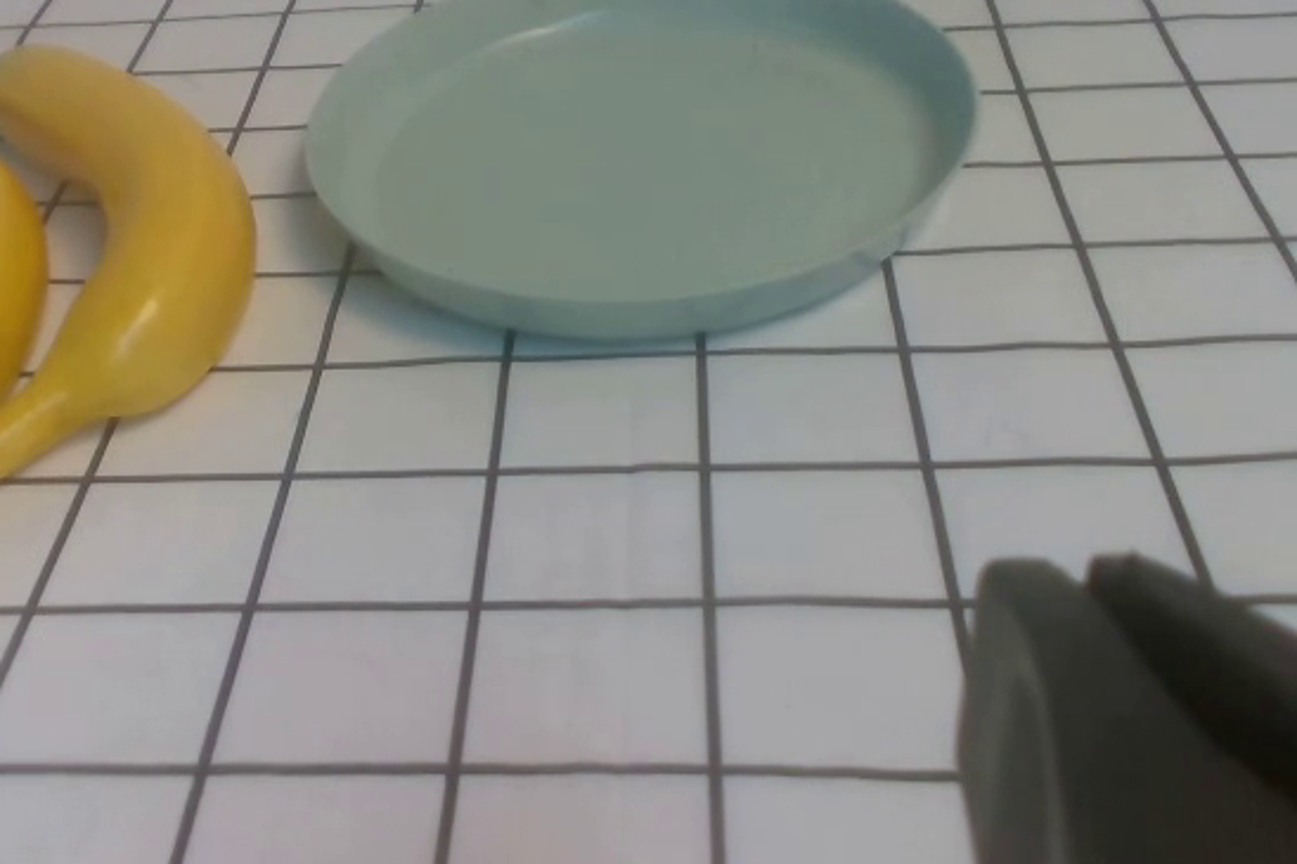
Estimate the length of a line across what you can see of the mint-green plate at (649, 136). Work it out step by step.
Actual size ~ 19.9 cm
Edge pixels: (309, 170), (973, 128)
Size in pixels = sqrt((973 - 309)**2 + (170 - 128)**2) = 665 px
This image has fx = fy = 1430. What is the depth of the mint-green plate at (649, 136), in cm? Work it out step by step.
Distance from the camera = focal length * actual size / size in pixels = 1430 * 19.9 / 665 = 42.8 cm
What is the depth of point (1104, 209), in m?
0.418
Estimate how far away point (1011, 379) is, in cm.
36.3
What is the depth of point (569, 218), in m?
0.436
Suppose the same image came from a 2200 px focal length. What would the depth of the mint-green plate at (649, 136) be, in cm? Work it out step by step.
Distance from the camera = focal length * actual size / size in pixels = 2200 * 19.9 / 665 = 65.8 cm
